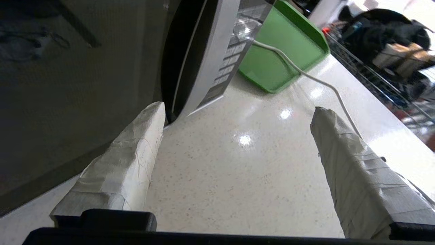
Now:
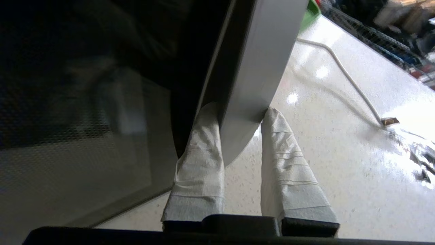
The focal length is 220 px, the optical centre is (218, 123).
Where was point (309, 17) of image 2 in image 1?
[320, 54]
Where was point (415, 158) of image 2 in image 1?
hidden
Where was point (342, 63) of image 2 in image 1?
[344, 101]
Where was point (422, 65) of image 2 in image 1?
[408, 108]
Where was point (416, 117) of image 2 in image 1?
[401, 159]
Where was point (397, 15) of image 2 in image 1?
[393, 60]
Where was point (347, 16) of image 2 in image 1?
[349, 53]
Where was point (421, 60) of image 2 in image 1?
[409, 104]
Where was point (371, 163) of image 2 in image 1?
hidden
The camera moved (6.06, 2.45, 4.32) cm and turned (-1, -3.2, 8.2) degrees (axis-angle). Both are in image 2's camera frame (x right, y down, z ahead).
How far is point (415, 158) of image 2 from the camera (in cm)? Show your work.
In image 1: hidden, so can't triangulate
Depth: about 39.6 cm
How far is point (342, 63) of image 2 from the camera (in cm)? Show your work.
In image 1: (344, 101)
Lens distortion: small
With the camera's turn undone = (344, 101) rotated by (1, 3.2, -8.2) degrees = (356, 77)
Parallax in x = 356 - 342 = 14 px
Pixels from centre = 356 - 218 = 138 px
Depth = (focal length * move right - pixels from centre * move ahead) / parallax = (220 * 6.06 - 138 * 4.32) / 14 = (1333.2 - 596.16) / 14 = 737.04 / 14 = 52.6 cm
